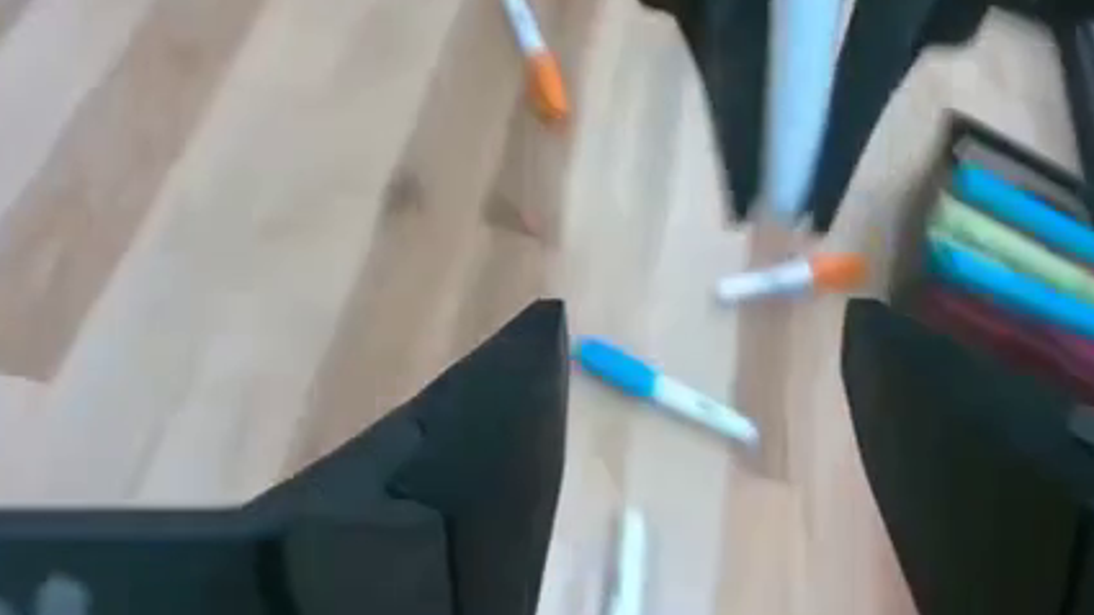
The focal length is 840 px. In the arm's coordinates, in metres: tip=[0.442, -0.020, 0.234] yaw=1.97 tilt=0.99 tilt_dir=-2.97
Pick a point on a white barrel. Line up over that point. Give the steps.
White barrel: pixel (791, 78)
Where the gripper would land: (432, 588)
Offset right in the image ≈ 0.020 m
Offset up in the image ≈ 0.049 m
Image right, in the arm's axes = (cos(yaw), sin(yaw)) = (cos(1.97), sin(1.97)) = (-0.389, 0.921)
Image up, in the arm's axes = (-sin(yaw), cos(yaw)) = (-0.921, -0.389)
Move = offset right × image right + offset up × image up = 0.020 × (-0.389, 0.921) + 0.049 × (-0.921, -0.389) = (-0.053, -0.001) m
Goal = tip + move = (0.442, -0.020) + (-0.053, -0.001) = (0.389, -0.021) m
Distance to move = √((-0.053)² + (-0.001)²) = 0.053 m
Already lined up (within 0.02 m)? 0.053 ≥ 0.02, so no
